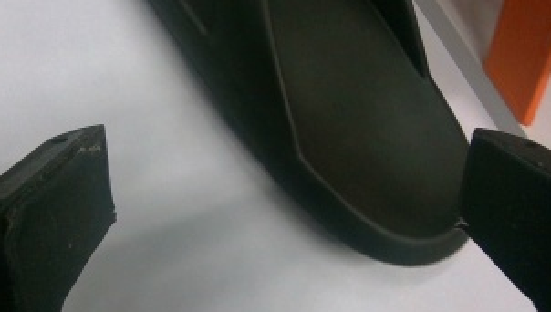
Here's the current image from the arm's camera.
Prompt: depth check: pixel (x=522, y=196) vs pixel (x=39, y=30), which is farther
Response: pixel (x=39, y=30)

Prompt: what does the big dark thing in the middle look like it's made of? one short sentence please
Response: it looks like it's made of rubber or foam.

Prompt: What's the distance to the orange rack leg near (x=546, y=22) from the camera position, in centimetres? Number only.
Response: 18.8

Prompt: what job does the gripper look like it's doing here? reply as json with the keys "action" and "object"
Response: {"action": "reaching to pick up or having just put down", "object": "dark slip-on sandal"}

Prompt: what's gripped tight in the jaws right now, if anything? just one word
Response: nothing

